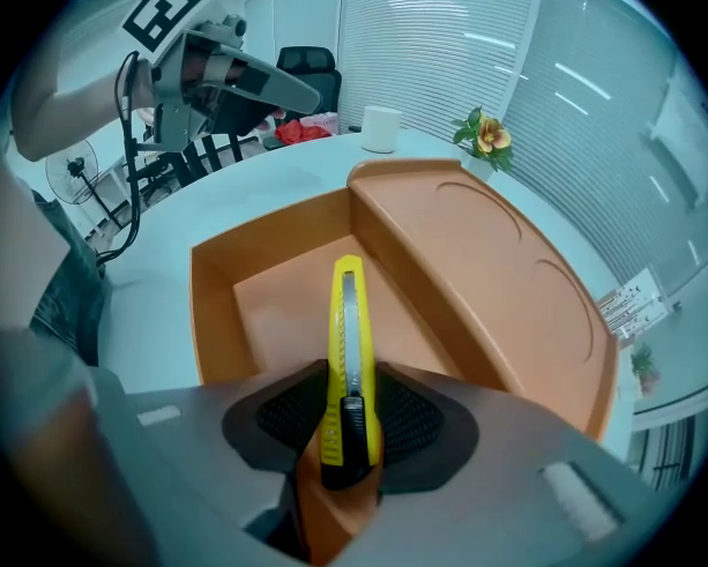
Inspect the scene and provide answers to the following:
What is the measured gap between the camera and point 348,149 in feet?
1.07

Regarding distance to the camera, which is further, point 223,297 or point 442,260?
point 223,297

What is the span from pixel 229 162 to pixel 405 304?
9.915 ft

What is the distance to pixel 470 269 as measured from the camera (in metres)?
0.09

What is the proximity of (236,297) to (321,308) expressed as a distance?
0.254 feet

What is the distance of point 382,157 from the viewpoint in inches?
12.36

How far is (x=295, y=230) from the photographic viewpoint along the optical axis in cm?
13.5

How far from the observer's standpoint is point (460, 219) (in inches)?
4.26

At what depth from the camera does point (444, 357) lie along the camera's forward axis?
0.11 m

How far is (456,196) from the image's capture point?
12.6 centimetres

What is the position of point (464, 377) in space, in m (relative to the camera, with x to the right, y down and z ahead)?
(0.069, 0.058, 0.090)

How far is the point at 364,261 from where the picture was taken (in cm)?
15.5

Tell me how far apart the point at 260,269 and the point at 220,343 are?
7.5cm

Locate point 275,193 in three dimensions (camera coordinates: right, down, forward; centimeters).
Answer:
(-11.4, -12.9, 22.4)

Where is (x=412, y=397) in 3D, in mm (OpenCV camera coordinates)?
(26, 50, 67)

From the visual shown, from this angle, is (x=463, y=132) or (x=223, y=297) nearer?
(x=223, y=297)

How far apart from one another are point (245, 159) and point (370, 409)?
46.6 centimetres

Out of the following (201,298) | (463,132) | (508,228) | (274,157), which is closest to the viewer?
(201,298)

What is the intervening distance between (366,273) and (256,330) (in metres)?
0.10

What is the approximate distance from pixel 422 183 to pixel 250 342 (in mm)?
190

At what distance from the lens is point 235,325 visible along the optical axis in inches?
4.57

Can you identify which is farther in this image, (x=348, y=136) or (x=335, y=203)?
(x=348, y=136)

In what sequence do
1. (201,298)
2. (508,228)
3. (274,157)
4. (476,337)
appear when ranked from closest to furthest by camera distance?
(476,337)
(201,298)
(508,228)
(274,157)
